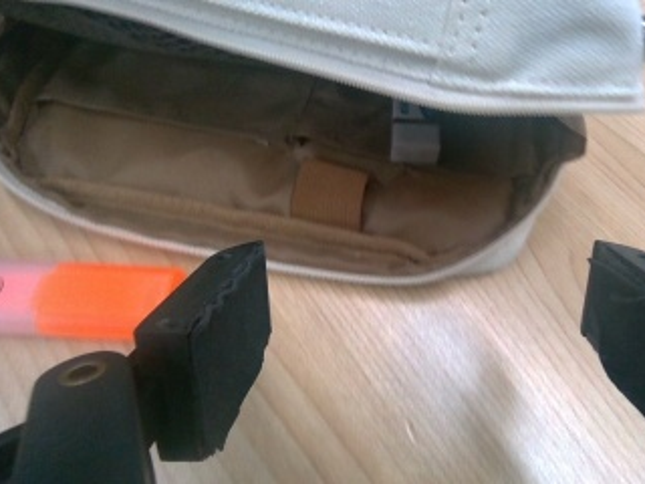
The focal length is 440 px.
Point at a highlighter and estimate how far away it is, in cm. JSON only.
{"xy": [49, 299], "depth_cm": 13.9}
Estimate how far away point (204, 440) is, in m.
0.07
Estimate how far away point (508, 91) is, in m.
0.10
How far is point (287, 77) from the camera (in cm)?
18.6
